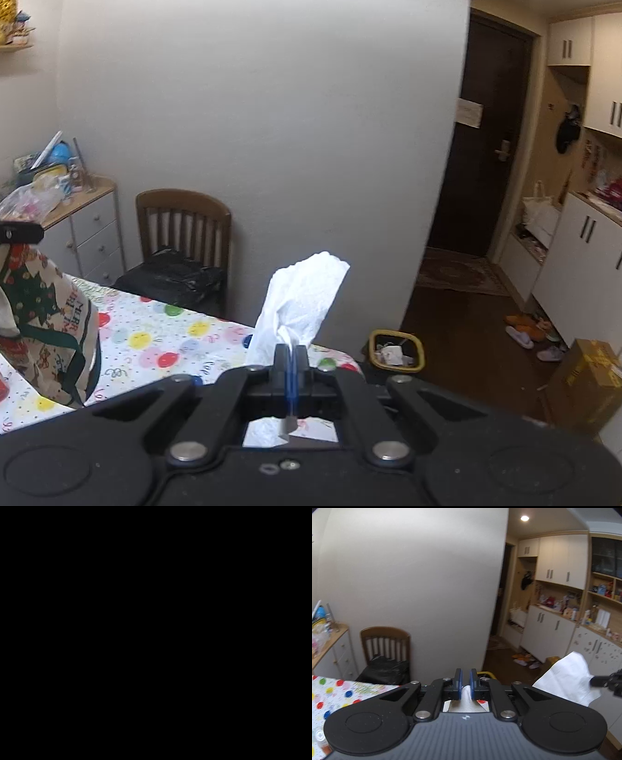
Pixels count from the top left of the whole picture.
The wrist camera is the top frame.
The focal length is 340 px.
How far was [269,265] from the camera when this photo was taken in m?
1.35

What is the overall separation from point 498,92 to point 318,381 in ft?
9.78

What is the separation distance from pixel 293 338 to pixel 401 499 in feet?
0.37

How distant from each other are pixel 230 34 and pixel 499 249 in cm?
266.1

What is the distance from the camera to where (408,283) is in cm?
133.3

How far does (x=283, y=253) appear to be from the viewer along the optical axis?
1324 millimetres

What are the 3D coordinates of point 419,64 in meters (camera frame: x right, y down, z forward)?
(0.367, -0.625, 0.982)

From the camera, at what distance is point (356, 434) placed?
0.06 meters

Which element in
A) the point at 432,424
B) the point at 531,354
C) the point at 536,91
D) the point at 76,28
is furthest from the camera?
the point at 536,91

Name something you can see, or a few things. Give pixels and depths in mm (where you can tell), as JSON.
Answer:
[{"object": "white paper towel", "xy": [299, 304], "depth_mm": 163}, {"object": "Christmas-print cloth bag", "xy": [41, 322]}, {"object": "balloon-print table", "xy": [151, 350], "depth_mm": 546}]

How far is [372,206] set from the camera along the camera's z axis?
3.983 ft

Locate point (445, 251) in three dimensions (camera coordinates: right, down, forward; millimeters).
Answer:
(1191, -25, 2891)

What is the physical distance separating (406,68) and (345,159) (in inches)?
15.21

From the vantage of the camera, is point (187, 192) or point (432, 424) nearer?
point (432, 424)

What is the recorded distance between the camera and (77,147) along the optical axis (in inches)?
43.70

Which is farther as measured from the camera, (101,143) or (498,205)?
(498,205)

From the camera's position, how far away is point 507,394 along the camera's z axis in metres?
1.47

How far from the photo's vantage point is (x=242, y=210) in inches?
49.73
